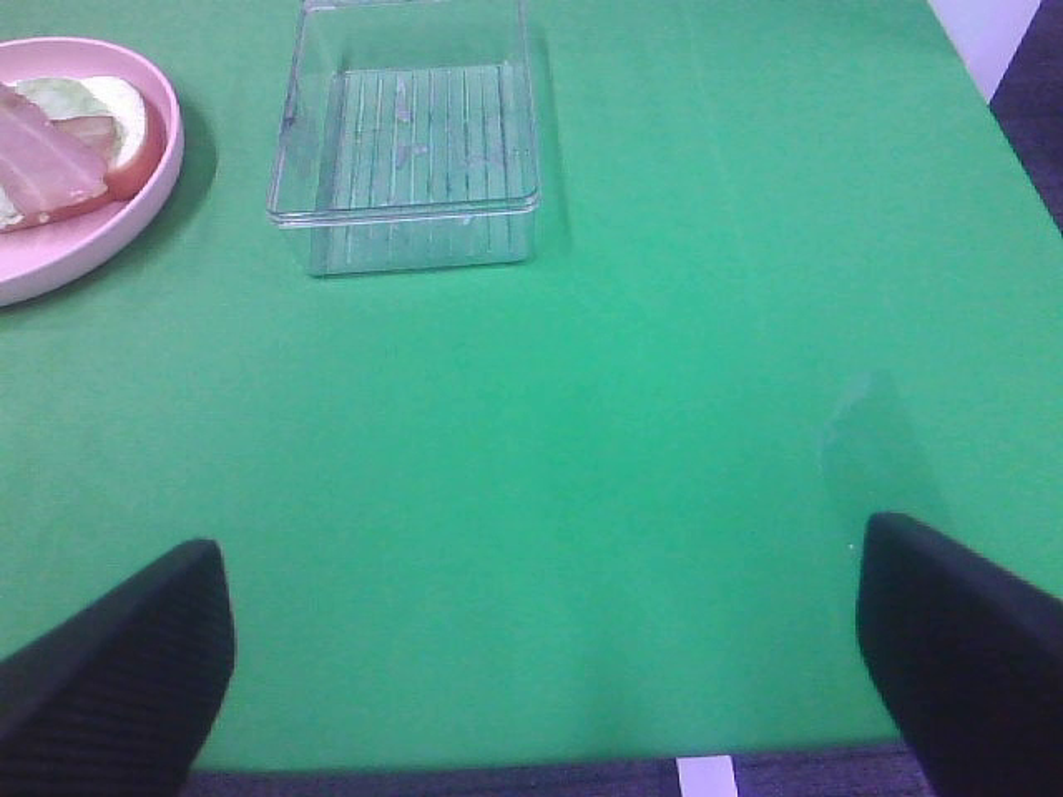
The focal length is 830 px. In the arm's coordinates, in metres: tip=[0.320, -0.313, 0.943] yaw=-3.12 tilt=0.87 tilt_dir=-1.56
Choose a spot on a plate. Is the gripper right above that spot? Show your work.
Plate: pixel (45, 256)
Going straight down, the gripper lands at: (507, 738)
Offset right in the image ≈ -0.242 m
Offset up in the image ≈ 0.235 m
Image right, in the arm's axes = (cos(yaw), sin(yaw)) = (cos(-3.12), sin(-3.12)) = (-1.000, -0.022)
Image up, in the arm's axes = (-sin(yaw), cos(yaw)) = (0.022, -1.000)
Move = offset right × image right + offset up × image up = -0.242 × (-1.000, -0.022) + 0.235 × (0.022, -1.000) = (0.247, -0.230) m
Goal = tip + move = (0.320, -0.313) + (0.247, -0.230) = (0.567, -0.543) m
Length of the move = √(0.247² + (-0.230)²) = 0.338 m
Lined up (within 0.02 m)? 0.338 ≥ 0.02, so no
